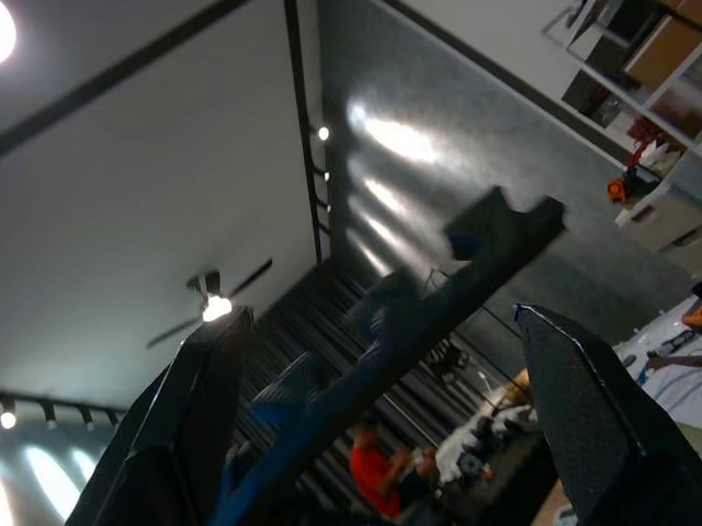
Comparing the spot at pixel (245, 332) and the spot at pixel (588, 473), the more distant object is the spot at pixel (245, 332).
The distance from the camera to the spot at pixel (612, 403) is 7.0 cm.
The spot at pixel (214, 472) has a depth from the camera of 7.9 cm.
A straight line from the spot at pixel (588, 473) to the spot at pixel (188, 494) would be 6.6 cm long.
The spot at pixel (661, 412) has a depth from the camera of 7.1 cm.
